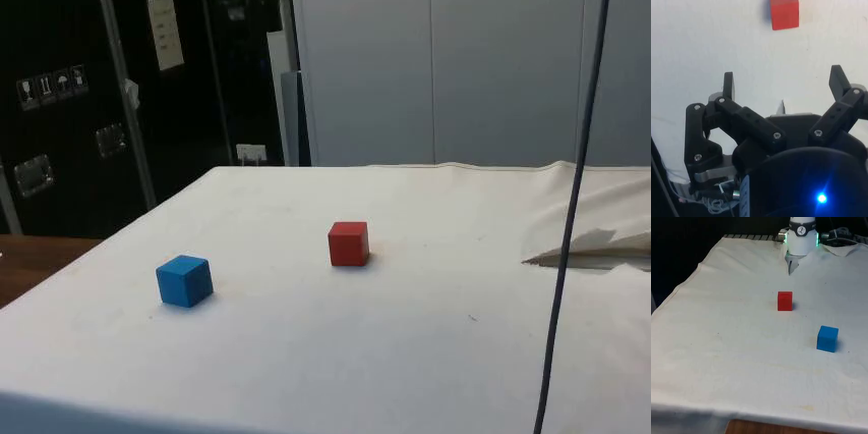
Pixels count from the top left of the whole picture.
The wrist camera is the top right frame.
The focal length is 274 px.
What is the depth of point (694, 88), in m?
0.670
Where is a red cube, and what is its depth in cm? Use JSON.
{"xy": [785, 14], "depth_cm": 48.5}
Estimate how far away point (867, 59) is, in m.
0.618
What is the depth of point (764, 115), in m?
0.735
